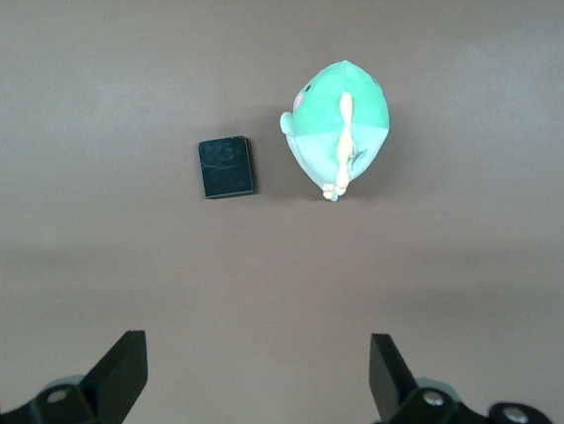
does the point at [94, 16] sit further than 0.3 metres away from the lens Yes.
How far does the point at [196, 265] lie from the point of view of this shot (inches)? Roughly 23.1 inches.
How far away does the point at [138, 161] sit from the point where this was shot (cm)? Roughly 56.9 centimetres.
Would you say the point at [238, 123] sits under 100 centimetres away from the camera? Yes.
